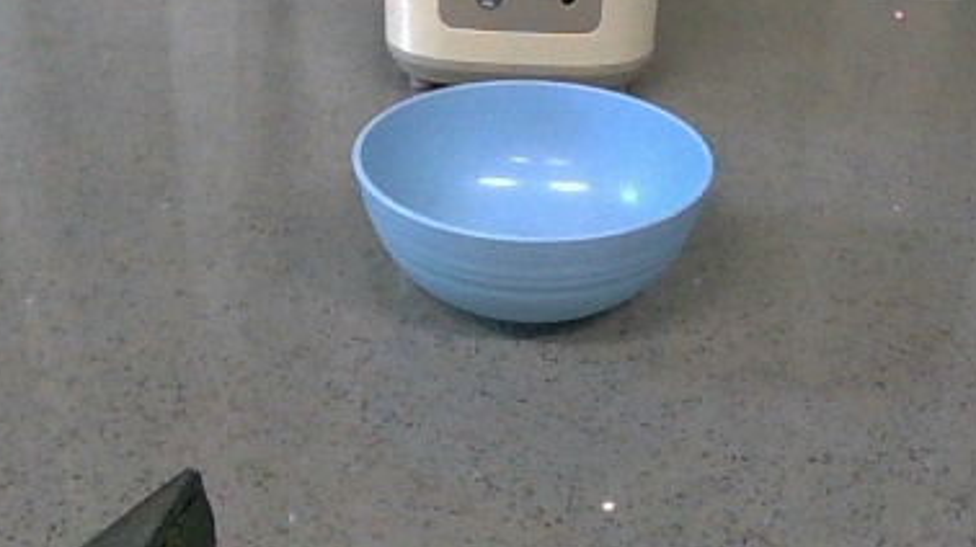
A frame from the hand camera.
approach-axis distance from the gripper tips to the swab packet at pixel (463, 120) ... Not in the image
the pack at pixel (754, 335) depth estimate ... Not visible
